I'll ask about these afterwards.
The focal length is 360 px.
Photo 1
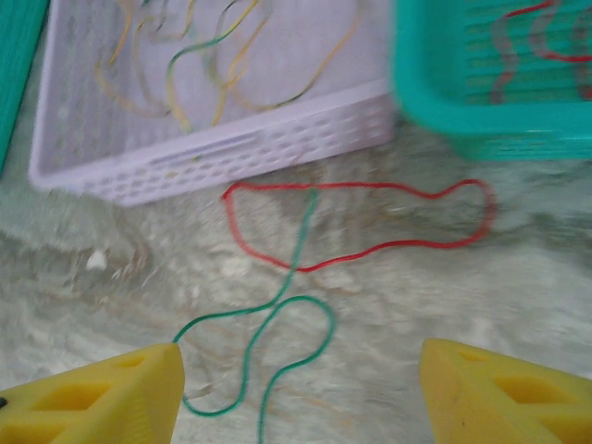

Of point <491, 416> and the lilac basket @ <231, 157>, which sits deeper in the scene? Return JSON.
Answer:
{"result": "lilac basket @ <231, 157>"}
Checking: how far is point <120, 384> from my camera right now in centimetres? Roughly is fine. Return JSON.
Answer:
{"result_cm": 7}
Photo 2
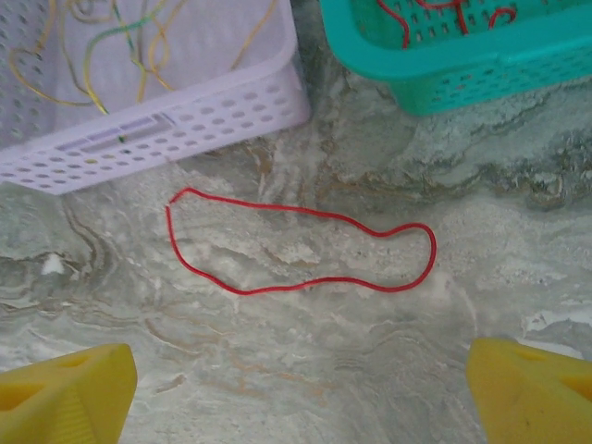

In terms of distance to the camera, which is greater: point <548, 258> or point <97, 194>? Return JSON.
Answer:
{"result": "point <97, 194>"}
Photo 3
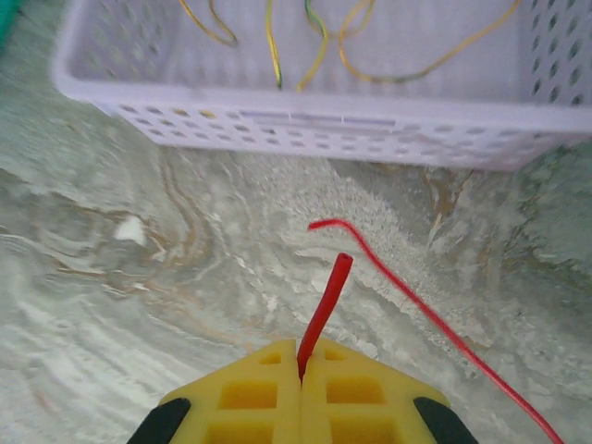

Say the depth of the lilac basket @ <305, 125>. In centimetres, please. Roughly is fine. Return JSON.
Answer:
{"result_cm": 17}
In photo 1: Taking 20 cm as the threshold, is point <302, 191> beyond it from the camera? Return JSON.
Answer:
{"result": true}
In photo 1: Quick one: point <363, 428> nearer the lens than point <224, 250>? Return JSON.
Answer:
{"result": true}
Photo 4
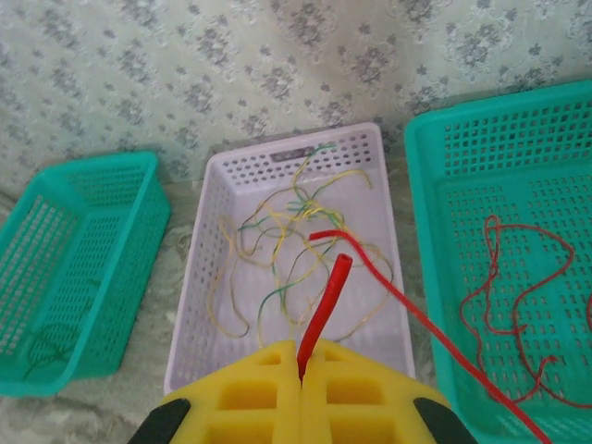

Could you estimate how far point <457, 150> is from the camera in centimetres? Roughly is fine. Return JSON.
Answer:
{"result_cm": 45}
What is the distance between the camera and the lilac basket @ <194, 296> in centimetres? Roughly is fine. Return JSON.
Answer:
{"result_cm": 44}
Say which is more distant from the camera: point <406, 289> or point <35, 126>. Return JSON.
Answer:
{"result": "point <35, 126>"}
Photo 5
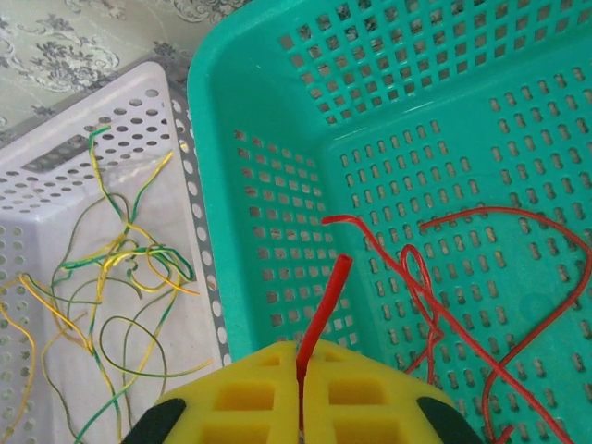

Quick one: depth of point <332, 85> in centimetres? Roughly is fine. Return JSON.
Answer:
{"result_cm": 21}
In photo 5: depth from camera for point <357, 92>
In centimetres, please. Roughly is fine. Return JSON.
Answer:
{"result_cm": 22}
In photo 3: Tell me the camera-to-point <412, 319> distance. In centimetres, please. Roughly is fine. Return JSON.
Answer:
{"result_cm": 20}
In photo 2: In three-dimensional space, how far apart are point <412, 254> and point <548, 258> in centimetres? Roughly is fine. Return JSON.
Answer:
{"result_cm": 8}
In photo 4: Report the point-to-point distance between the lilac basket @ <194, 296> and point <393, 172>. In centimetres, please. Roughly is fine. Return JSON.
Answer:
{"result_cm": 33}
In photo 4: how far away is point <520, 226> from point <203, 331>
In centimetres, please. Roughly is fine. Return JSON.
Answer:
{"result_cm": 40}
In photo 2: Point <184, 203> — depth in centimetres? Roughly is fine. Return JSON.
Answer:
{"result_cm": 28}
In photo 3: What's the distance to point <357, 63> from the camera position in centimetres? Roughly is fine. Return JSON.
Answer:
{"result_cm": 24}
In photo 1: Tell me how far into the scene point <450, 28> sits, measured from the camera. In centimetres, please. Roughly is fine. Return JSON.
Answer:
{"result_cm": 27}
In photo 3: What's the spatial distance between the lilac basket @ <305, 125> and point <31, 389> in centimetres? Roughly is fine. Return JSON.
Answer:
{"result_cm": 23}
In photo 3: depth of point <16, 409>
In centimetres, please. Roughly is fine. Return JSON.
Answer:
{"result_cm": 22}
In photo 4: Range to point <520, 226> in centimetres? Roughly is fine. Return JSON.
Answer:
{"result_cm": 42}
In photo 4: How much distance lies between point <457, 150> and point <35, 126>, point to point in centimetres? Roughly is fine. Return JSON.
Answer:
{"result_cm": 64}
